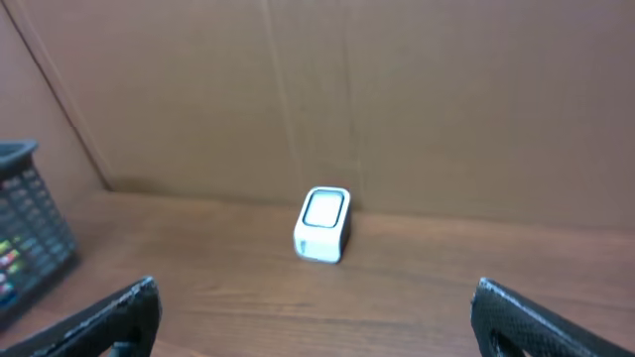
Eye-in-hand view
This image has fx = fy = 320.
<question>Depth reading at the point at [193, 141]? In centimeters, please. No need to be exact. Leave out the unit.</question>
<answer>80</answer>
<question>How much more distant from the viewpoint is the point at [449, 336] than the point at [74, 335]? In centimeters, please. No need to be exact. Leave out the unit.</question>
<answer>38</answer>
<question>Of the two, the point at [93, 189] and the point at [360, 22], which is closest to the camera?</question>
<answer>point at [360, 22]</answer>
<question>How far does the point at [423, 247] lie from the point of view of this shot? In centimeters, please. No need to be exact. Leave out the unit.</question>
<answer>59</answer>
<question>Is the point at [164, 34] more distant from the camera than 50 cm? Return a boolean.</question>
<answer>true</answer>
